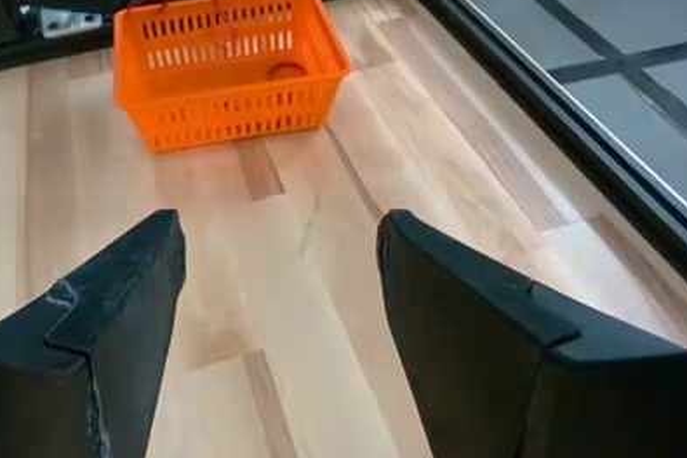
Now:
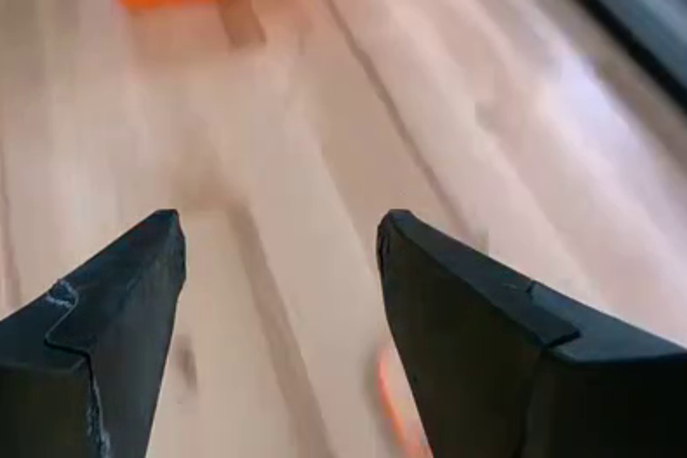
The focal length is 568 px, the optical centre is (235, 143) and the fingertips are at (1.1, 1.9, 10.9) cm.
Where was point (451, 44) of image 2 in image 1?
[455, 194]
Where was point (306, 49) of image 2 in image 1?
[321, 196]
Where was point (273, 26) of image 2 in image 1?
[288, 171]
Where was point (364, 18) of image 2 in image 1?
[371, 164]
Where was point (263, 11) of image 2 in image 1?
[279, 156]
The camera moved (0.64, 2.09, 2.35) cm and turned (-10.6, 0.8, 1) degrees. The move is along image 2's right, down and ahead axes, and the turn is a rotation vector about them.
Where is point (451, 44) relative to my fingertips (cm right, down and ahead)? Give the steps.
Same point in image 1: (455, 194)
Lens distortion: small
Corrected for the turn = (455, 194) rotated by (10.6, -0.8, -1) degrees = (446, 85)
Shift in y = 85 − 44 = 41 px
Pixels from centre = 85 − 143 = -58 px
Depth = (focal length × move down − pixels from centre × move ahead) / shift = (568 × 2.09 − (-58) × 2.35) / 41 = (1187.12 − (-136.3)) / 41 = 1323.42 / 41 = 32.3 cm
Right of the camera = (x − centre x) × depth / focal length = (451 − 235) × 32.3 / 568 = 12.3 cm
Down from the camera = (y − centre y) × depth / focal length = (44 − 143) × 32.3 / 568 = -5.6 cm
From the fingertips = (right, down, depth) − fingertips = (12.3, -5.6, 32.3) − (1.1, 1.9, 10.9) = (11.2, -7.5, 21.4) cm
Would the fingertips close on that exact spot? no
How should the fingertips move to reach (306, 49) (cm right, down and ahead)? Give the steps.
Same point in image 1: (321, 196)
Lens distortion: small
Corrected for the turn = (321, 196) rotated by (10.6, -0.8, -1) degrees = (313, 89)
Shift in y = 89 − 49 = 40 px
Pixels from centre = 89 − 143 = -54 px
Depth = (focal length × move down − pixels from centre × move ahead) / shift = (568 × 2.09 − (-54) × 2.35) / 40 = (1187.12 − (-126.9)) / 40 = 1314.02 / 40 = 32.9 cm
Right of the camera = (x − centre x) × depth / focal length = (306 − 235) × 32.9 / 568 = 4.1 cm
Down from the camera = (y − centre y) × depth / focal length = (49 − 143) × 32.9 / 568 = -5.4 cm
From the fingertips = (right, down, depth) − fingertips = (4.1, -5.4, 32.9) − (1.1, 1.9, 10.9) = (3.0, -7.3, 22.0) cm
Would the fingertips close on that exact spot? no
